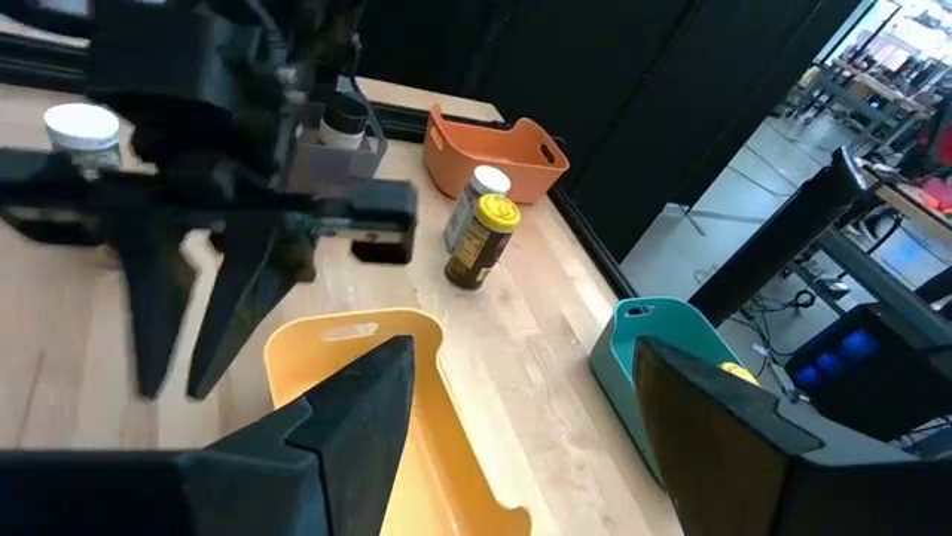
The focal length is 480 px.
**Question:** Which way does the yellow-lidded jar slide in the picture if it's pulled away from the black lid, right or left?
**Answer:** right

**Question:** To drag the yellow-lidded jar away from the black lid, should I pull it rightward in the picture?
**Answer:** yes

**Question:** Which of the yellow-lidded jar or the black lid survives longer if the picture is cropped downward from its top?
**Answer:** the yellow-lidded jar

